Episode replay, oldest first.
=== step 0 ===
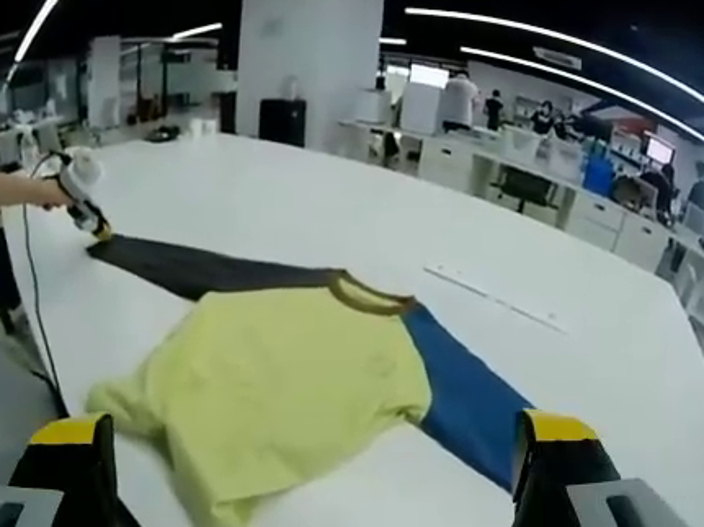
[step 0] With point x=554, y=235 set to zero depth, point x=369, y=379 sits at -0.543 m.
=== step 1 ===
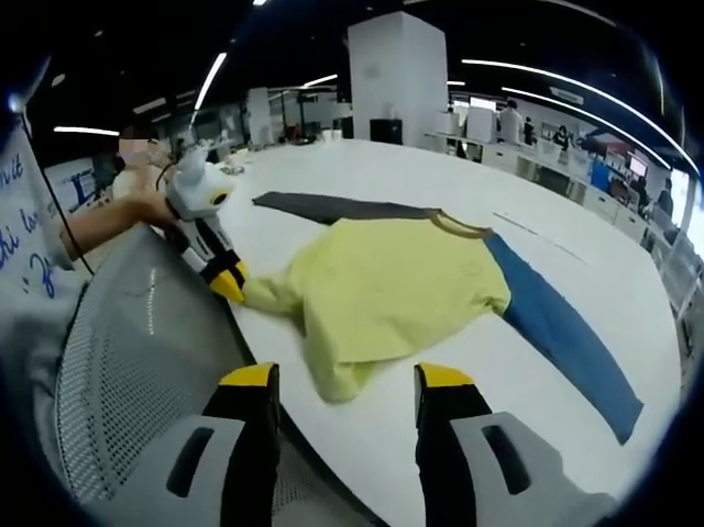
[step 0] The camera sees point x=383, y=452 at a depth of 0.296 m.
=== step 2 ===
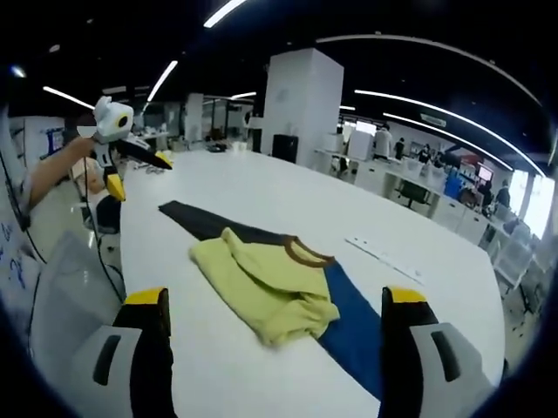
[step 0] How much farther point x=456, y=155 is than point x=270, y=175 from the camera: 1.318 m.
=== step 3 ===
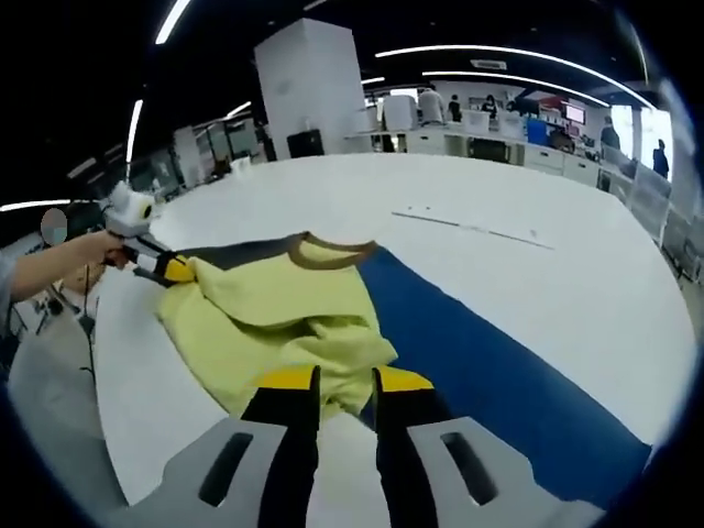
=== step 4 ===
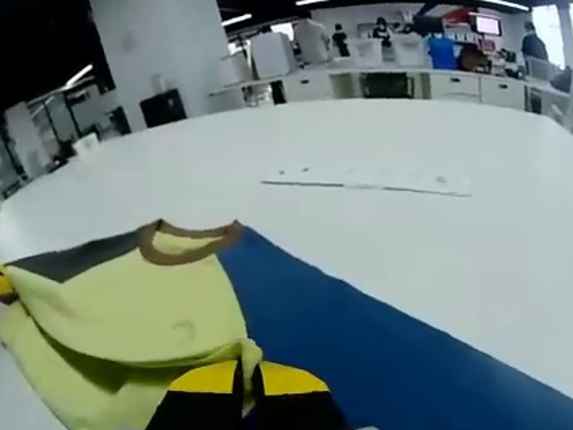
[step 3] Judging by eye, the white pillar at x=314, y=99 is 2.287 m from the camera.
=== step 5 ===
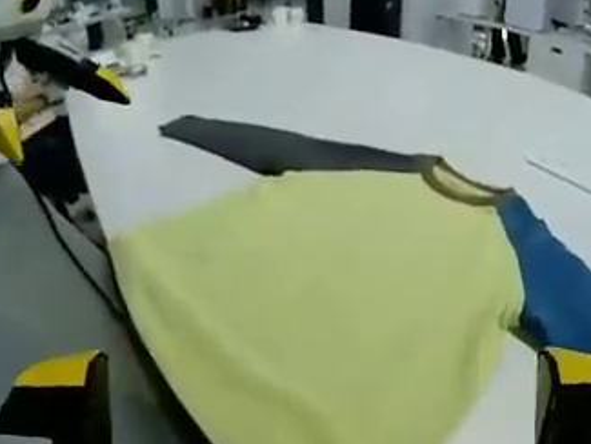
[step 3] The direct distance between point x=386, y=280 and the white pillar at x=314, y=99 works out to 2.902 m.
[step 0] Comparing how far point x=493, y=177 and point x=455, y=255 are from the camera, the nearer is point x=455, y=255.
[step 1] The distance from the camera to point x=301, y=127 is 5.101 m.
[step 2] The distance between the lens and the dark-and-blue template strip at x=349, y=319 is 0.279 m.
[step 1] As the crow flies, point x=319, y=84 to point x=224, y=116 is 2.567 m.
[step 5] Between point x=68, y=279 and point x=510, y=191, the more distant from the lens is point x=510, y=191.
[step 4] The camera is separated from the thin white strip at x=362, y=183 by 0.367 m.
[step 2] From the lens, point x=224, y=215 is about 0.581 m away.
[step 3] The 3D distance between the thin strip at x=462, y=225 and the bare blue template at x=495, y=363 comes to 0.243 m.
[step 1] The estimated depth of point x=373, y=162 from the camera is 0.870 m.
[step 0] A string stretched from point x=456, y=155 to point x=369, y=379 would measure 2.276 m.
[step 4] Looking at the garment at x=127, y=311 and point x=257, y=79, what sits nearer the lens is the garment at x=127, y=311.
